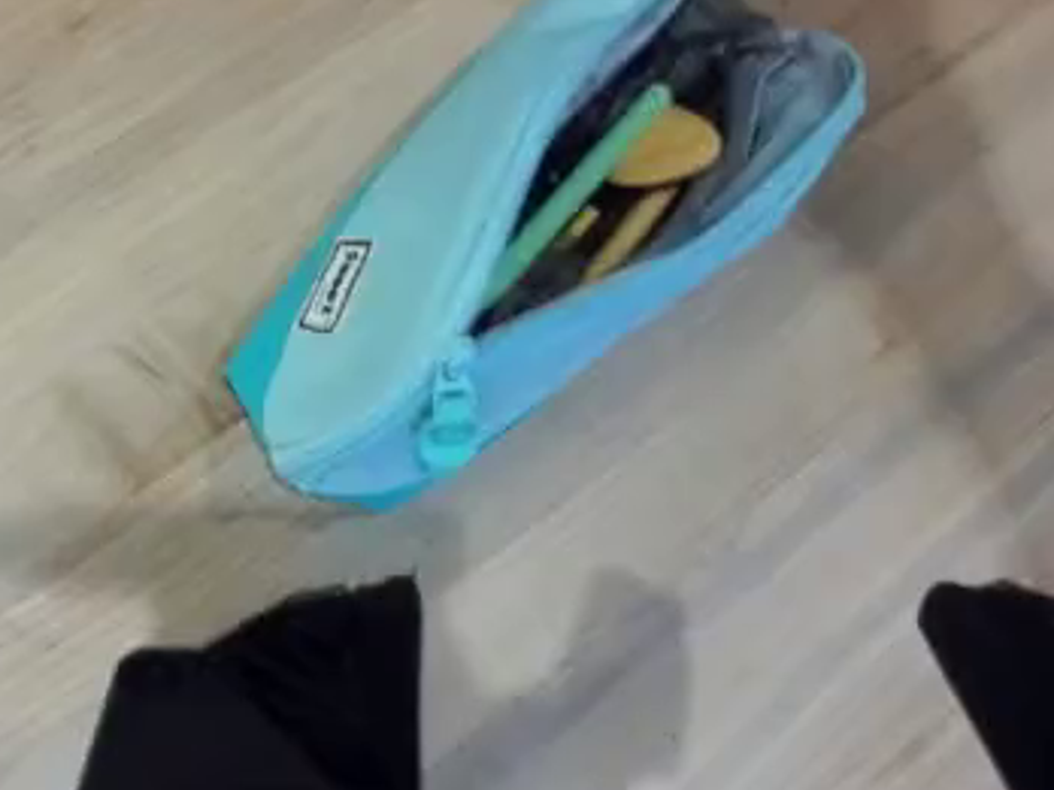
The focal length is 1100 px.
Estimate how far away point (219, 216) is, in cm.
39.0
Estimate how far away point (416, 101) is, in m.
0.41
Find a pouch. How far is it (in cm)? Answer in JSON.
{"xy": [383, 379], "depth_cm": 32.2}
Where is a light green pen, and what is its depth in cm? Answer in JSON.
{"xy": [592, 171], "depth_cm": 37.4}
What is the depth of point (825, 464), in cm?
42.9
